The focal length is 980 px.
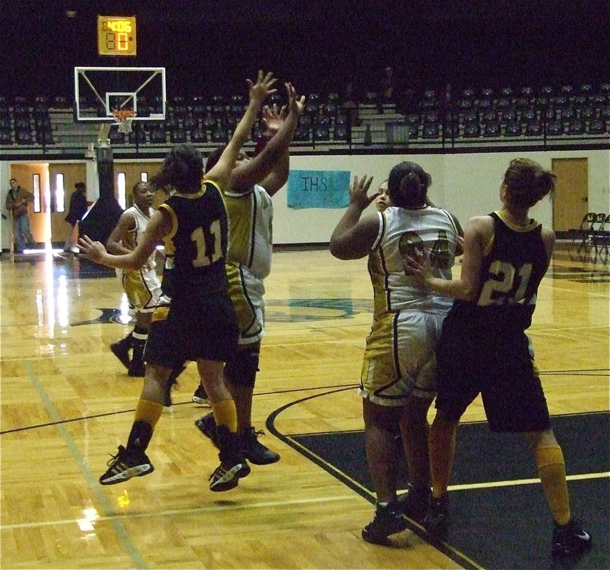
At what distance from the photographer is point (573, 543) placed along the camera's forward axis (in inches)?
153

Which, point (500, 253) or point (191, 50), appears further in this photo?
point (191, 50)

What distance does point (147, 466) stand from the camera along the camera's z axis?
15.0ft

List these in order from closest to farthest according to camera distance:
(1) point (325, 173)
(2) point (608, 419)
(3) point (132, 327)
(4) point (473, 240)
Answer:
(4) point (473, 240) → (2) point (608, 419) → (3) point (132, 327) → (1) point (325, 173)

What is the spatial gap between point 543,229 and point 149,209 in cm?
462

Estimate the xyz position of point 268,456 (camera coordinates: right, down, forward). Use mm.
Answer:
(-197, 917, 5262)

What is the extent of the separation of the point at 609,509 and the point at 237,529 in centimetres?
169

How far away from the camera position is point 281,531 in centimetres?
430

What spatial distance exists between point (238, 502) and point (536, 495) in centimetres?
143

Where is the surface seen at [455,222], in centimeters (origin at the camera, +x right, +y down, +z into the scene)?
(67, -28, 436)

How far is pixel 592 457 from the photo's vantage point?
5.39 meters

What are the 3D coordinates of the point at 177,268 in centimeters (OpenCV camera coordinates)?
(-61, -8, 469)

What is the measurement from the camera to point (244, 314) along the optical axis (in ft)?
16.6

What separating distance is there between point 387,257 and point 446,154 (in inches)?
879

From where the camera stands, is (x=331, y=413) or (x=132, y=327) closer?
(x=331, y=413)

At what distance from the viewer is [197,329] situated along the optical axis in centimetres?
467

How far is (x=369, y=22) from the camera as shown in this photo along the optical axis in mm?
28062

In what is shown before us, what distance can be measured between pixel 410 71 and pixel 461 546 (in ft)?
83.5

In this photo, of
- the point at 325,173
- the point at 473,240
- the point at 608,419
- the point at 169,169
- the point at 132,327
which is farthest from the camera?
the point at 325,173

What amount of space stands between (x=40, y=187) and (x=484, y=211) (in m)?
11.9

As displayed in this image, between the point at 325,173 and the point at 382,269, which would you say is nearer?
the point at 382,269

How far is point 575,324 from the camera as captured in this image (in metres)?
10.8

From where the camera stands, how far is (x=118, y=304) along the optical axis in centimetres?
1336
